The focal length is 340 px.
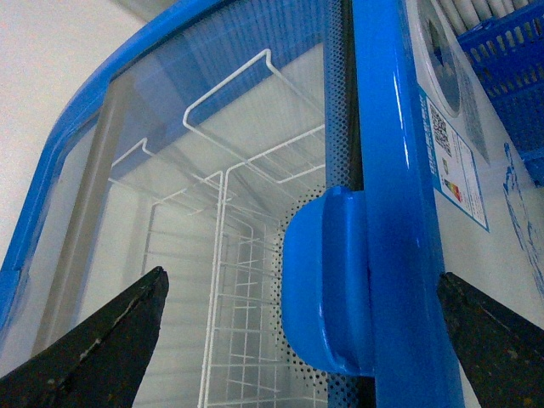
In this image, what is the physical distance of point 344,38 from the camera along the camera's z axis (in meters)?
0.20

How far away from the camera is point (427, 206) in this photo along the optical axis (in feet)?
0.46

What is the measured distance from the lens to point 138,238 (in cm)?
58.1

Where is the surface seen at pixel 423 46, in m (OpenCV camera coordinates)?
(0.095, -0.102, 0.210)

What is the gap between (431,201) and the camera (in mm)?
146

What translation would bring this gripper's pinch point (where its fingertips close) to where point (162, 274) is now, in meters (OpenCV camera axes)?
(-0.040, -0.003, -0.005)

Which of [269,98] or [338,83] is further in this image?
[269,98]

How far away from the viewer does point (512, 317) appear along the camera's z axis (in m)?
0.08

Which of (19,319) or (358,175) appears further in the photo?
(19,319)

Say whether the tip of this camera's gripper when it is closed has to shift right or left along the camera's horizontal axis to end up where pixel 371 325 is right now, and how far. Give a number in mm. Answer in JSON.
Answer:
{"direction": "right", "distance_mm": 30}

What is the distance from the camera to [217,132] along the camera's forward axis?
1.353 ft

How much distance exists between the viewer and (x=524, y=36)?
60.9 cm

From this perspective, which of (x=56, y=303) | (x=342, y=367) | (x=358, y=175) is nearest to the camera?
(x=342, y=367)

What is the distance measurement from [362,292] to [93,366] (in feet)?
0.34

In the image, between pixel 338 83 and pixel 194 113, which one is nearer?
pixel 338 83

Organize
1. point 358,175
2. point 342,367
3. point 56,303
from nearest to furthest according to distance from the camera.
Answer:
point 342,367, point 358,175, point 56,303

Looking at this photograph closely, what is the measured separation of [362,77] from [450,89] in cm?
9.8

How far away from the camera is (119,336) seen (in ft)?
0.24

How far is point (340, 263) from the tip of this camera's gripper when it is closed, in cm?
4.7

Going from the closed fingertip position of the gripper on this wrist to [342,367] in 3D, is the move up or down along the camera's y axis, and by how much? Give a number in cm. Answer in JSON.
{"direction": "down", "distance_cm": 3.7}

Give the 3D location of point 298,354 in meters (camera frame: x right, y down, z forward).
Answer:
(0.011, 0.060, 0.139)

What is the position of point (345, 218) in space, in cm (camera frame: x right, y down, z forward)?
(3.3, 0.4, 15.2)

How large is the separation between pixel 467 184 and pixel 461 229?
49mm

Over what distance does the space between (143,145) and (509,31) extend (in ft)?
2.19

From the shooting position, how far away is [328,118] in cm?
19.3

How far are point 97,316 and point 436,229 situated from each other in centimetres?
12.8
